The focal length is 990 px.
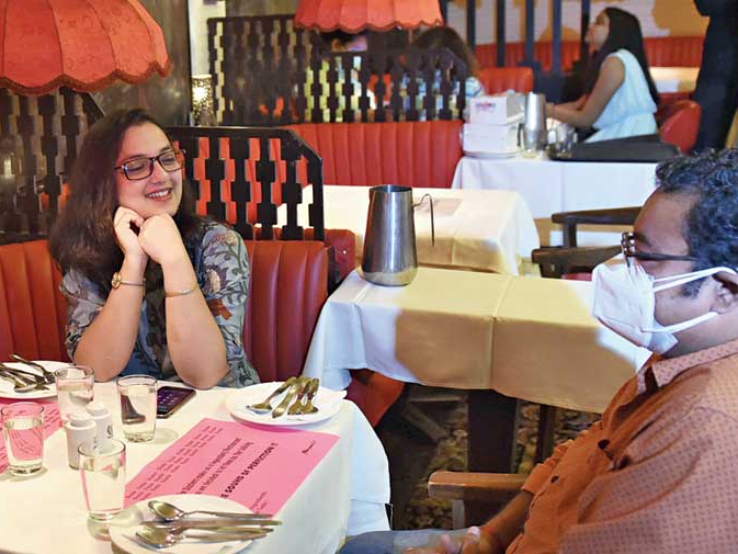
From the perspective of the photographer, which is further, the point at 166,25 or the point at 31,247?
the point at 166,25

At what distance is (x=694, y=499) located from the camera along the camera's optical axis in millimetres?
1132

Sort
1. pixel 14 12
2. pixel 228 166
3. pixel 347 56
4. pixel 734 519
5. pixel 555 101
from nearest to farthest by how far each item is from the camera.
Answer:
pixel 734 519 → pixel 14 12 → pixel 228 166 → pixel 347 56 → pixel 555 101

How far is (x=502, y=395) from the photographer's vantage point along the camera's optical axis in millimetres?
2630

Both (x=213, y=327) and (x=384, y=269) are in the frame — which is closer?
(x=213, y=327)

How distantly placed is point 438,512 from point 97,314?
1.25 meters

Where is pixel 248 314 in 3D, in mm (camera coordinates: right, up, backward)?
(-322, -100, -2660)

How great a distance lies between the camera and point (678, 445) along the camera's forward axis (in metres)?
1.16

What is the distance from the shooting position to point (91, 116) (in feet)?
9.56

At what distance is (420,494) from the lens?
303 cm

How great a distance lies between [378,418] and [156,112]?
121 inches

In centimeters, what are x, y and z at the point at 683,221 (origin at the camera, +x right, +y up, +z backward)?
(43, 8, -134)

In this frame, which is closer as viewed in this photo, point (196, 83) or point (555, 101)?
point (196, 83)

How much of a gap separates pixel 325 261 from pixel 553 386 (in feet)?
2.26

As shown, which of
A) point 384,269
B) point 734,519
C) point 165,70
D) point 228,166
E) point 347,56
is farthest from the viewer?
point 347,56

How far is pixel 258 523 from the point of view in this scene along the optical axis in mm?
1404

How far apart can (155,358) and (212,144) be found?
887 mm

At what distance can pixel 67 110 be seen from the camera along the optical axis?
112 inches

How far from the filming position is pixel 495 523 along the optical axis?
1.74m

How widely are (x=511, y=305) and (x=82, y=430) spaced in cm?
132

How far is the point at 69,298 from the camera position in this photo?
2217 mm

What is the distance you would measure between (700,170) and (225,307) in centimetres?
117

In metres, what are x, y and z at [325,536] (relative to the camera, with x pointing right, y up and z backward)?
(-0.07, -0.44, -1.68)
